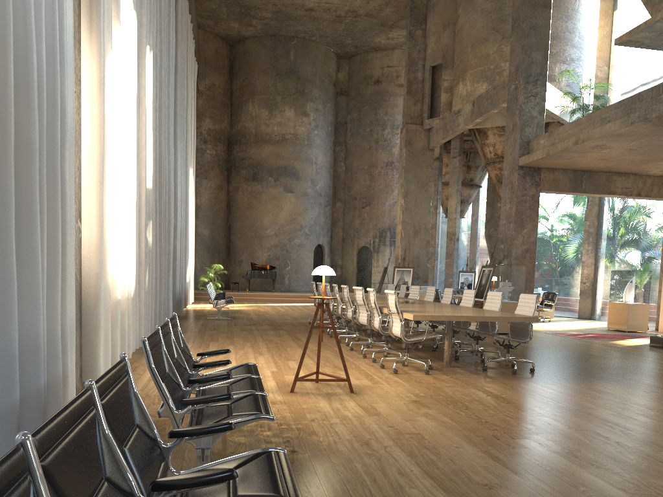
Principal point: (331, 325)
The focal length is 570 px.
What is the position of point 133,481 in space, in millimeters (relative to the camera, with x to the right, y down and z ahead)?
(-634, 502, 1825)

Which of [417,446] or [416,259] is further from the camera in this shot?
[416,259]

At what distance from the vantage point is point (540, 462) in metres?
3.76

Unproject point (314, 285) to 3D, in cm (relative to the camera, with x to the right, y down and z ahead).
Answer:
(-40, -92, 1316)

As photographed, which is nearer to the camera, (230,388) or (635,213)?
(230,388)

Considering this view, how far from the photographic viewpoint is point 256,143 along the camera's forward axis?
25.5 meters

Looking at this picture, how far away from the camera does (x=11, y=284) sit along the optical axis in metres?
3.09

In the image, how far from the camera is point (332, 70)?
26501 mm

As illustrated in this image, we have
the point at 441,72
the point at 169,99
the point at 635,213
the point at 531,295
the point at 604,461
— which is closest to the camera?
the point at 604,461

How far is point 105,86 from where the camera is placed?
557cm

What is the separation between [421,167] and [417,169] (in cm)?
13

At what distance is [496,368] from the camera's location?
25.3 feet

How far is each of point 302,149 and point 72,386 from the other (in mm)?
22669

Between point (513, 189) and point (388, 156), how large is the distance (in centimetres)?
1384

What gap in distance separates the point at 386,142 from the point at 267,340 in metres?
18.9

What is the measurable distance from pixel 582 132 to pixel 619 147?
0.76 m

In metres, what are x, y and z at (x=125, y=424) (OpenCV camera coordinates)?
(-0.75, 0.36, 2.09)

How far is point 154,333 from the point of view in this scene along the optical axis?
331cm

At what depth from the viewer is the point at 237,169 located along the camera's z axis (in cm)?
2613

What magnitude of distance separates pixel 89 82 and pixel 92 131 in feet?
1.47

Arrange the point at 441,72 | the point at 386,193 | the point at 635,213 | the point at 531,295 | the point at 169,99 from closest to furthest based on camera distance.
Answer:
the point at 531,295 < the point at 169,99 < the point at 441,72 < the point at 386,193 < the point at 635,213

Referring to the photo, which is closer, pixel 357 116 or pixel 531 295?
pixel 531 295

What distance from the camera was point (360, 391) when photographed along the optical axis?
5867mm
